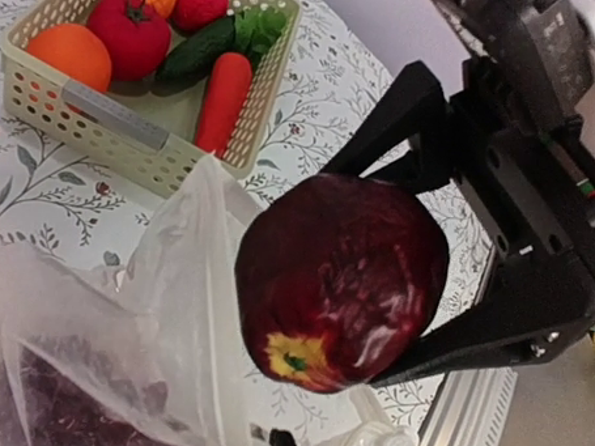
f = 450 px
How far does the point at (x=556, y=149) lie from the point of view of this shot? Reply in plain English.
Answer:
About 13 cm.
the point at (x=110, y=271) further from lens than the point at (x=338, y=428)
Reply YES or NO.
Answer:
NO.
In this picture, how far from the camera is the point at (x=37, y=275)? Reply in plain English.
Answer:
About 29 cm from the camera.
